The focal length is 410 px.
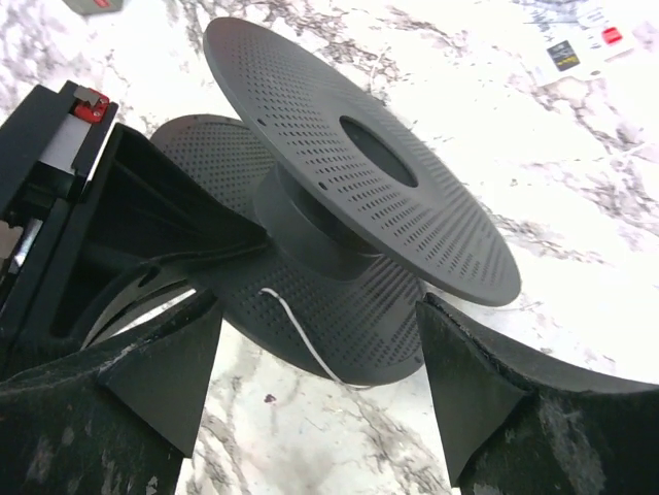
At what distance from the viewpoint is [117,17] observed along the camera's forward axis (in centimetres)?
45.3

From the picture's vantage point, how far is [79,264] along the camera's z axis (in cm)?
11.2

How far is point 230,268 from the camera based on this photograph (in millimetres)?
171

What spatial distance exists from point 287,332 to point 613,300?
27.4 centimetres

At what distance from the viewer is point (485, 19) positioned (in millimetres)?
366

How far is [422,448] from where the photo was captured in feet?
1.044

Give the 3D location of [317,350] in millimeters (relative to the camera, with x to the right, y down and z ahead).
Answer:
(-6, 43, 173)

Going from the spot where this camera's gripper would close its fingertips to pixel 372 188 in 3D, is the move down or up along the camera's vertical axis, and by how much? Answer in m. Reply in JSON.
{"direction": "up", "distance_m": 0.043}

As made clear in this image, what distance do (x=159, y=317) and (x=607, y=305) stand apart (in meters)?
0.326

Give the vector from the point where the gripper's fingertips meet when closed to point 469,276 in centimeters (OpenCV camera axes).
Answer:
(6.0, -0.9, 1.1)

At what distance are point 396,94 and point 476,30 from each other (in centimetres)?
9.3

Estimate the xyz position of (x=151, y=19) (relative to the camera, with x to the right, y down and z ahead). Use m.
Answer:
(-0.201, -0.257, 0.443)

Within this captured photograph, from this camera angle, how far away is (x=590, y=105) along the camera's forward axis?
13.21 inches

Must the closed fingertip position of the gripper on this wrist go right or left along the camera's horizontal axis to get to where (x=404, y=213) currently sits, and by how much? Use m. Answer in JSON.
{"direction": "right", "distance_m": 0.034}

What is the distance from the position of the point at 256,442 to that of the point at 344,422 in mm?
79

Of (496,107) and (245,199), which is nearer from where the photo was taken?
(245,199)

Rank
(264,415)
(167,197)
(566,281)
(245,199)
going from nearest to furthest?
1. (167,197)
2. (245,199)
3. (566,281)
4. (264,415)

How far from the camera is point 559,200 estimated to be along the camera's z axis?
1.076 ft

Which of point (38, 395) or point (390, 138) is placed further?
point (390, 138)

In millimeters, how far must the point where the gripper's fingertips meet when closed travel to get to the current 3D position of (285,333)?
28

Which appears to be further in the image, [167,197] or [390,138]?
[390,138]

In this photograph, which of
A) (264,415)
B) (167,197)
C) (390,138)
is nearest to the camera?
(167,197)

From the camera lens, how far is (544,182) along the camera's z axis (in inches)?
13.11

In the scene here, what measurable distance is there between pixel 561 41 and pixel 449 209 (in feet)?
0.809

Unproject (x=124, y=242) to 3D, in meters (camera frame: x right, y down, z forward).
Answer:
(-0.071, -0.003, 0.136)

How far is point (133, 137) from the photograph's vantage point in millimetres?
154

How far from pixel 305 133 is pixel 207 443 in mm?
311
